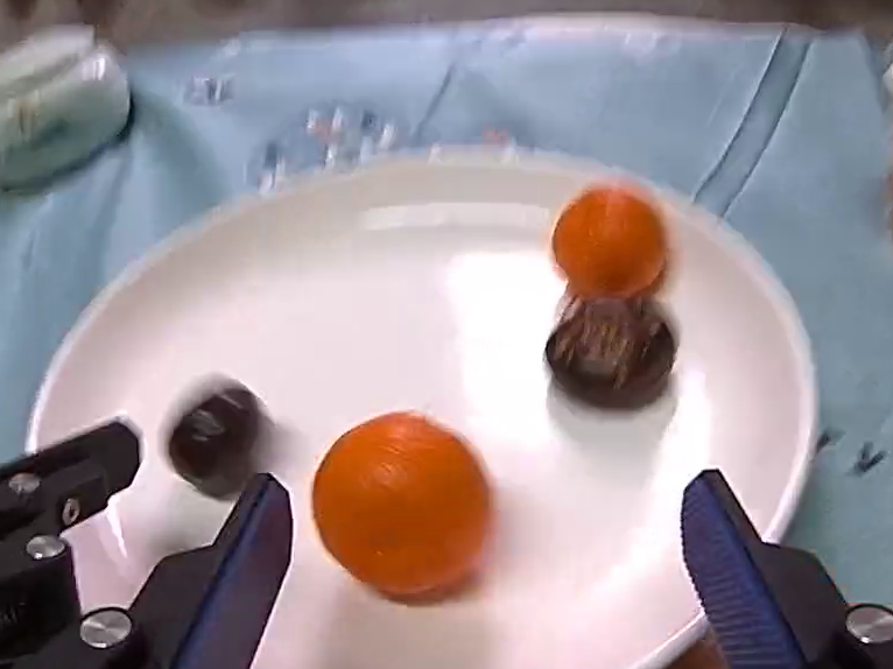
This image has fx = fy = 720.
distance camera the blurred large orange
Report lengths in cm. A rough figure will do. Answer in JSON.
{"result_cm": 17}

From where this photo was taken, how far away is the plate (cm)? A rough figure will do. Answer in JSON.
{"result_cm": 28}

How far are the plate at (x=385, y=310) and the blurred large orange at (x=402, y=502) from each other (cm)? A rough figure will do. Answer in JSON.
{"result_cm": 13}

How much is the width of the blurred large orange (cm)? A rough figure will do. Answer in JSON.
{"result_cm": 5}

